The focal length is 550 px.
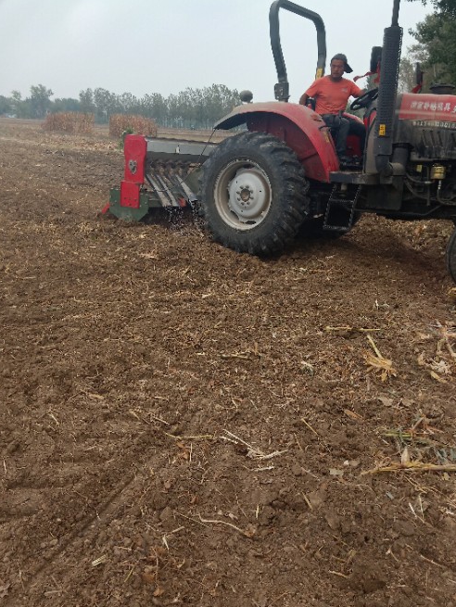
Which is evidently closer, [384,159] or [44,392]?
[44,392]

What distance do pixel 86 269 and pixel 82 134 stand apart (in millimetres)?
26098

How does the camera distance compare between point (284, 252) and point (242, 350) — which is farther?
point (284, 252)

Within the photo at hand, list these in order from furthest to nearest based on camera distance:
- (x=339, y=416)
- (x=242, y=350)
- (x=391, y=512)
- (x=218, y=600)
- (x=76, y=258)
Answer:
(x=76, y=258) > (x=242, y=350) > (x=339, y=416) > (x=391, y=512) > (x=218, y=600)

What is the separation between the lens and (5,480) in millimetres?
2187

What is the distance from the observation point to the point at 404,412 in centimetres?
269

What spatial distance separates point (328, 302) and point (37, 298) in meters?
2.07

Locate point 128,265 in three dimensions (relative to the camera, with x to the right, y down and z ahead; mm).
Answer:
(-850, -327, 4699)

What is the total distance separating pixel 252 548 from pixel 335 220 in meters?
3.71

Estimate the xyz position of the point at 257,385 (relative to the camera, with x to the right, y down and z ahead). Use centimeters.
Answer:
(15, 43, 292)

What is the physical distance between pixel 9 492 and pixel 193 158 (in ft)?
15.5

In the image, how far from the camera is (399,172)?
14.6ft

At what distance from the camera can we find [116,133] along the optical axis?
90.7 ft

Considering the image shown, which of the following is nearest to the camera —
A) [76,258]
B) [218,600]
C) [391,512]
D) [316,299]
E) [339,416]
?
[218,600]

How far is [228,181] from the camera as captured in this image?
523cm

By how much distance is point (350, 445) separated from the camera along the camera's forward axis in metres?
2.47

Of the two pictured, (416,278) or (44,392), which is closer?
(44,392)

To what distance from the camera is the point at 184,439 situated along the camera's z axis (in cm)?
248

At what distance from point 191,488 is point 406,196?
3350 millimetres

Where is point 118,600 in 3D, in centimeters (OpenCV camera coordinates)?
(-33, 90, 172)

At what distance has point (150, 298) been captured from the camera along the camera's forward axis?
3.99 meters

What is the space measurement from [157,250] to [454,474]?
133 inches

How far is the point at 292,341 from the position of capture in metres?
3.38
